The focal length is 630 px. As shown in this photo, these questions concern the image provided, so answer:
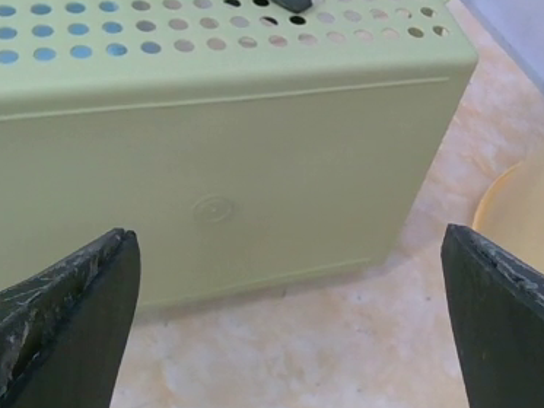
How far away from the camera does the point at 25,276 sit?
12.96 inches

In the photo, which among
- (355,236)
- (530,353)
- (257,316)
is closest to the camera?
(530,353)

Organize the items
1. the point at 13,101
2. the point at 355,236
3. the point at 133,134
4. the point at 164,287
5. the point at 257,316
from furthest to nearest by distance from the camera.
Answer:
the point at 257,316, the point at 355,236, the point at 164,287, the point at 133,134, the point at 13,101

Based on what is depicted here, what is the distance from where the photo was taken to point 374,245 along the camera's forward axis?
1.402 feet

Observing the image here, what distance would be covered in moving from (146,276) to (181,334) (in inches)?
3.18

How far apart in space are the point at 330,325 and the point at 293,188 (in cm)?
14.5

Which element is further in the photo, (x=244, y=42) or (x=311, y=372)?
(x=311, y=372)

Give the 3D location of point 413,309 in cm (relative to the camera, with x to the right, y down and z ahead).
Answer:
(10.5, 7.8, 46.9)

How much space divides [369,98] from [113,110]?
127mm

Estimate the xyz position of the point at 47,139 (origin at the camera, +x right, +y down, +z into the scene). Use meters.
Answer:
(-0.089, -0.026, 0.255)

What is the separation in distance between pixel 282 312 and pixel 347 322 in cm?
4.8

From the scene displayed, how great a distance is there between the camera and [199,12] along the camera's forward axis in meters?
0.281

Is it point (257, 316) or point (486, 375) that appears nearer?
point (486, 375)

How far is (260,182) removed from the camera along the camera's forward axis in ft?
1.087

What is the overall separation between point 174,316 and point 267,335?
65 mm

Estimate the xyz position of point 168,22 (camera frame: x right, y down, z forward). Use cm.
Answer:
(-4.5, -7.9, 27.3)

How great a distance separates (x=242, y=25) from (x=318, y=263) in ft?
0.620

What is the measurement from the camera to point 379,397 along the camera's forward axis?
1.424 feet

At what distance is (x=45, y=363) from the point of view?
0.098 meters

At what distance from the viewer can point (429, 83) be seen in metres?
0.316

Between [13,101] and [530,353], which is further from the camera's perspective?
[13,101]

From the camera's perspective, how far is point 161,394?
411mm

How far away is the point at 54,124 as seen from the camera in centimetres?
25.1
